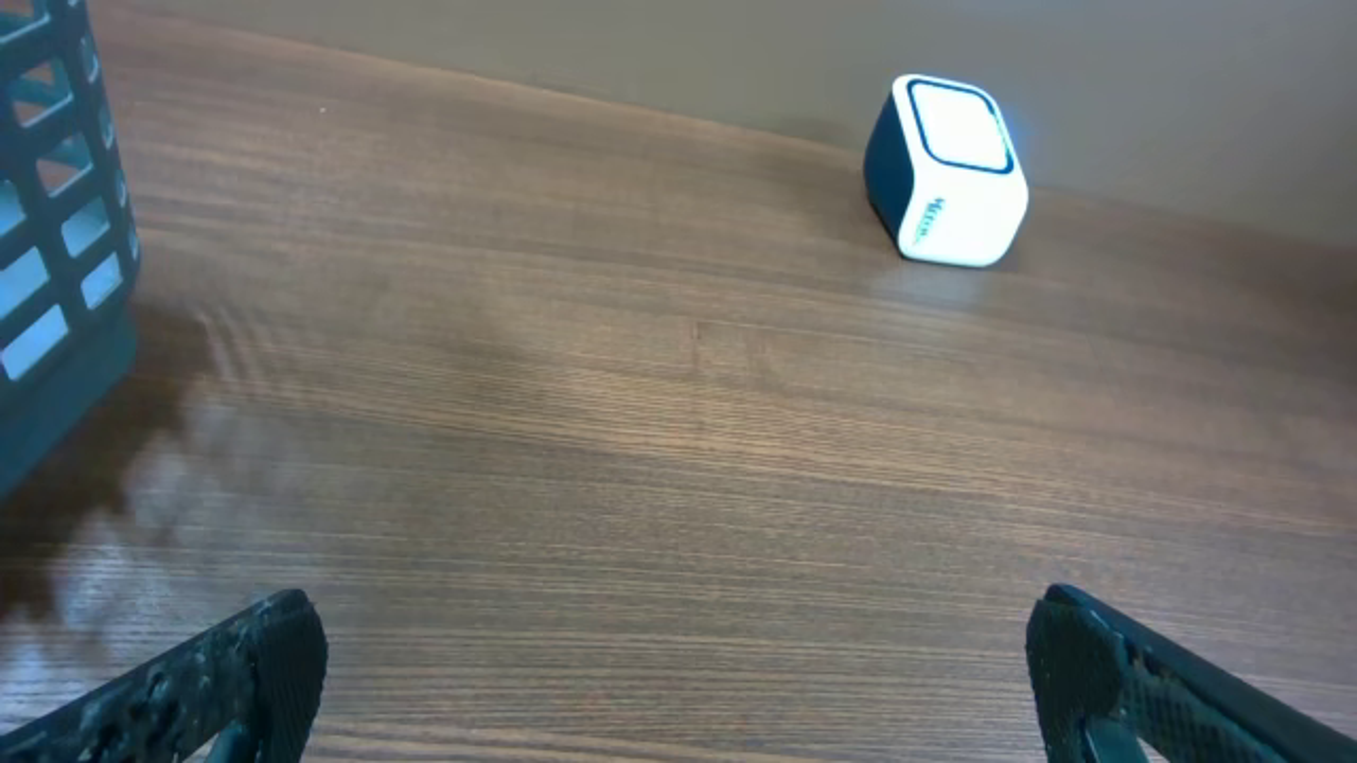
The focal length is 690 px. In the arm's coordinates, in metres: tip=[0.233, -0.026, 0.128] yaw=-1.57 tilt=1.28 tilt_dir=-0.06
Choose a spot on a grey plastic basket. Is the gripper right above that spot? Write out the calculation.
Grey plastic basket: at (68, 234)
Where the gripper would land: below the picture
Error right in the picture ≈ -0.185 m
Error up in the picture ≈ 0.141 m
Picture right, in the arm's axes = (cos(yaw), sin(yaw)) = (cos(-1.57), sin(-1.57)) = (0.001, -1.000)
Picture up, in the arm's axes = (-sin(yaw), cos(yaw)) = (1.000, 0.001)
Move = error right * picture right + error up * picture up = -0.185 * (0.001, -1.000) + 0.141 * (1.000, 0.001) = (0.141, 0.185) m
New position = tip + move = (0.233, -0.026) + (0.141, 0.185) = (0.374, 0.159) m
Length of the move = sqrt(0.141^2 + 0.185^2) = 0.233 m
Lined up (within 0.02 m)? 0.233 >= 0.02, so no
